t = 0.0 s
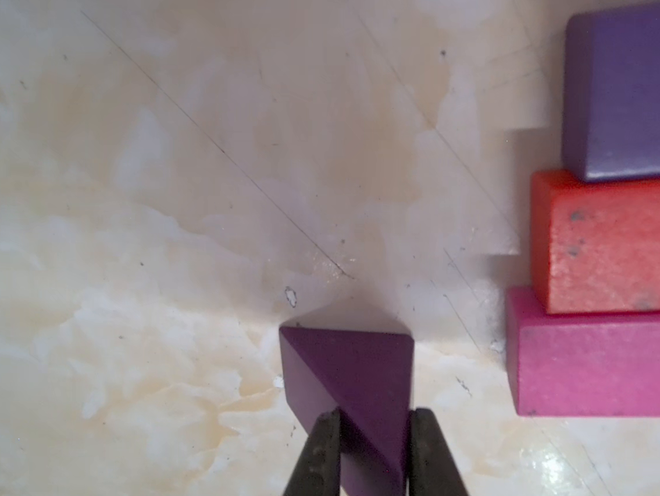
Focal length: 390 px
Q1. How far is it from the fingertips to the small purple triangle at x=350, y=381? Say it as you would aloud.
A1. Twelve millimetres.

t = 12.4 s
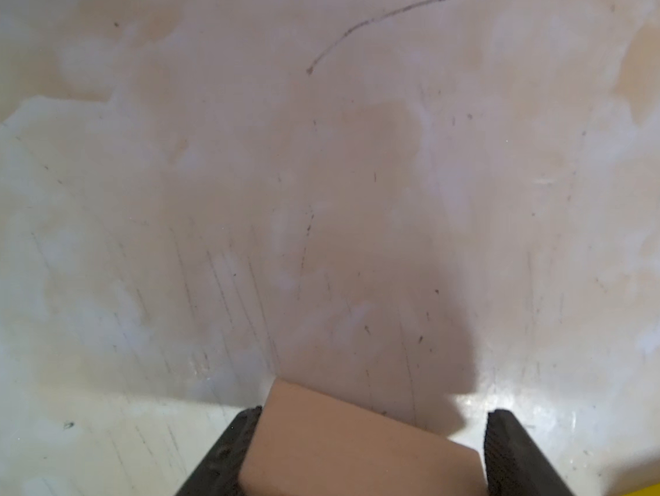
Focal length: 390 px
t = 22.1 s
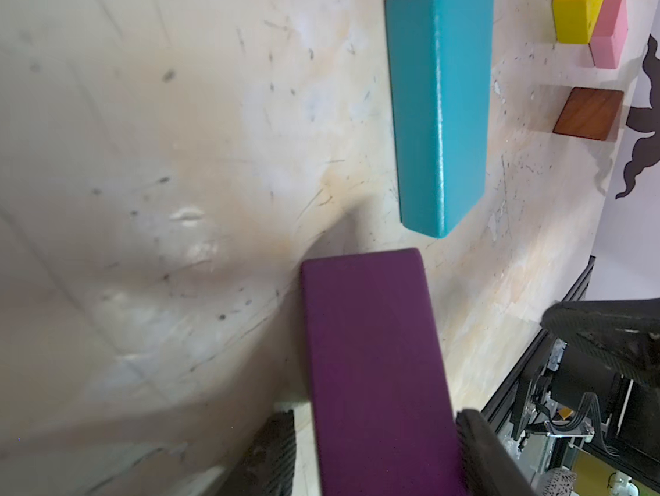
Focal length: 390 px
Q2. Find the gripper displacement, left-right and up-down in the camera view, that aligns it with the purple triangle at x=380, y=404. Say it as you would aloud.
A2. Right: three millimetres / up: eighteen millimetres.

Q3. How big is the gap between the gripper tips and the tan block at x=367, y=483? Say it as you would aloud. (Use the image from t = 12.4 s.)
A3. Nineteen millimetres.

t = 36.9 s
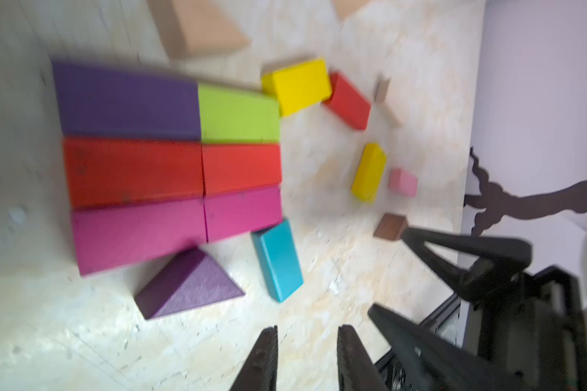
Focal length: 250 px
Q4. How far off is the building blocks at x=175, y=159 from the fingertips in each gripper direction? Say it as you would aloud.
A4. Left: seventy-two millimetres / up: forty-three millimetres / forward: seventy-four millimetres.

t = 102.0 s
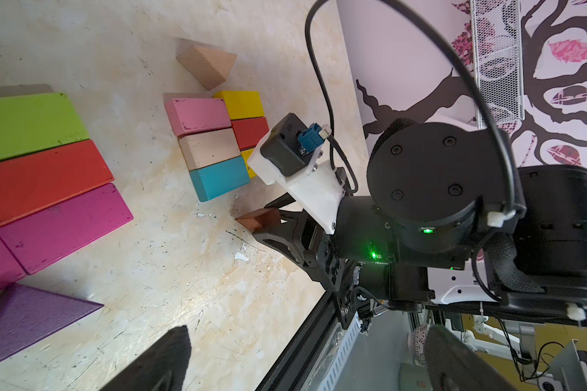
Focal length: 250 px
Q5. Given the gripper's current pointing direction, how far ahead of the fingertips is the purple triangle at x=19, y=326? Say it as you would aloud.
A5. Twenty-three millimetres.

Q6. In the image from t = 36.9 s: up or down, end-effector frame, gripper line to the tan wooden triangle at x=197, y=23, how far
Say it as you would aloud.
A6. Up: one hundred six millimetres.

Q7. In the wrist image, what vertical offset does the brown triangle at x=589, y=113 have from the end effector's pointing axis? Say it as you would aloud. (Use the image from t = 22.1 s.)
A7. Up: thirty-one millimetres.

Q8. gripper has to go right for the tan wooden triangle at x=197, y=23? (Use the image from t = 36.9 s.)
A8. Nope.

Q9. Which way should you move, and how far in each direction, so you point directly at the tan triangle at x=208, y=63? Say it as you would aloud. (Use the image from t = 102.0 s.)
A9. Left: ninety-two millimetres / up: eighty-nine millimetres.

